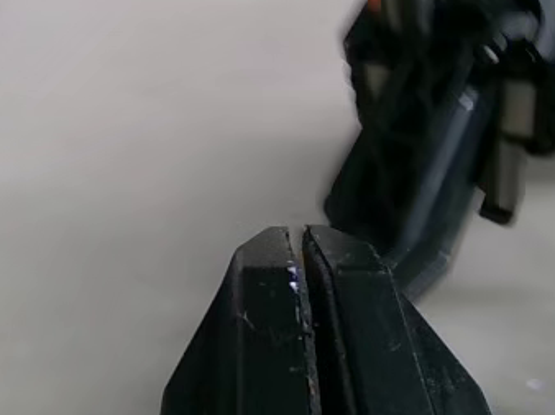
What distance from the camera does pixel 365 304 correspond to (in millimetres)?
72

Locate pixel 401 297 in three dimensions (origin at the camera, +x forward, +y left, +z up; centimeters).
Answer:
(7.5, -1.4, -1.0)

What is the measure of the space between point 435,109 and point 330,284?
0.085 meters

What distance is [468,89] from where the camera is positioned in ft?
0.506

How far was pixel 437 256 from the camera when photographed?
0.146 m

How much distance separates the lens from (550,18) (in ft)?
0.524

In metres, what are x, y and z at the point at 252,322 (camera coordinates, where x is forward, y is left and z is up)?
(0.069, 0.003, -0.012)

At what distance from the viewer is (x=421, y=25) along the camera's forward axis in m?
0.164

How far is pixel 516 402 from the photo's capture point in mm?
226

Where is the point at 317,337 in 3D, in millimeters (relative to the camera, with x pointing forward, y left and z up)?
(73, -4, -15)

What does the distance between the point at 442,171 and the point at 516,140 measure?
43 millimetres

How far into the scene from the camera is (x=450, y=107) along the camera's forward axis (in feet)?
0.488

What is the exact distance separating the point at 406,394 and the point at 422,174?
0.265 ft

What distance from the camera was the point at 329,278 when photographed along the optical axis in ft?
0.252

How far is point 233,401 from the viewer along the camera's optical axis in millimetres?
61
